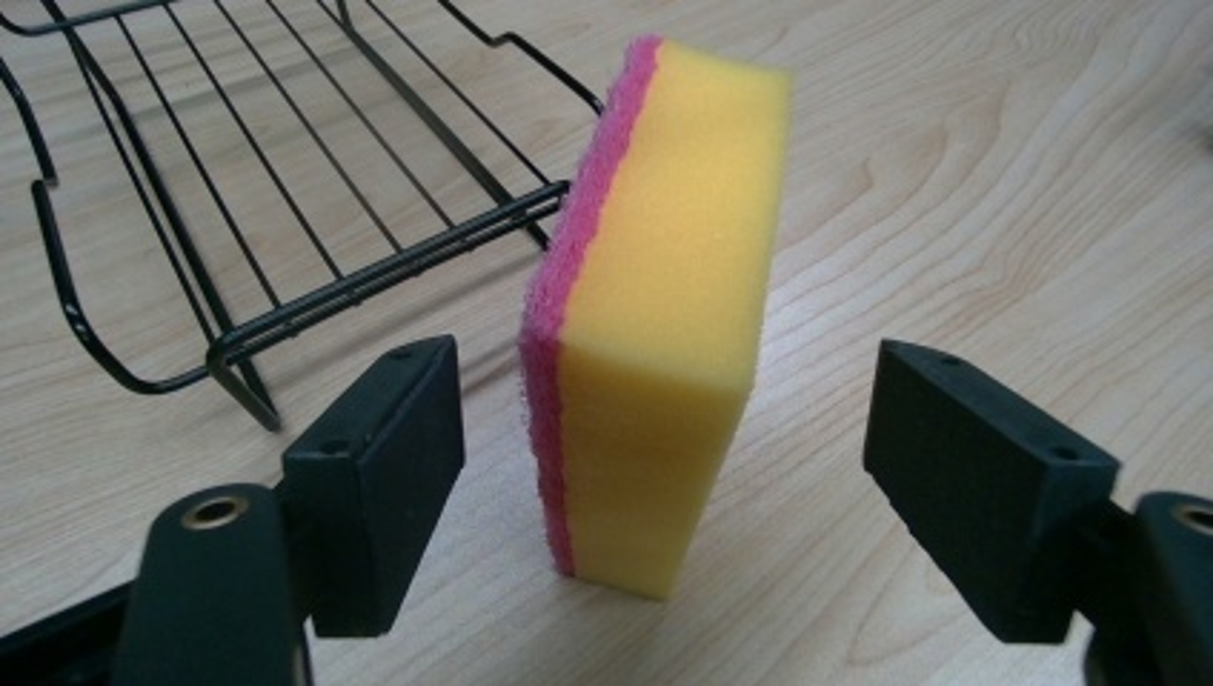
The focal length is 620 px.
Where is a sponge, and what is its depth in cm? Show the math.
Pixel: (665, 330)
Endpoints: (529, 284), (758, 347)
Apparent size = sqrt((758 - 529)^2 + (347 - 284)^2) = 238 px
Physical size ≈ 2.9 cm
Distance from the camera = focal length * physical size / apparent size = 620 * 2.9 / 238 = 7.6 cm
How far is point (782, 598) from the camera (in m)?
0.163
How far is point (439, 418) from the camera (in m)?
0.091
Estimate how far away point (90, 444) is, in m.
0.178
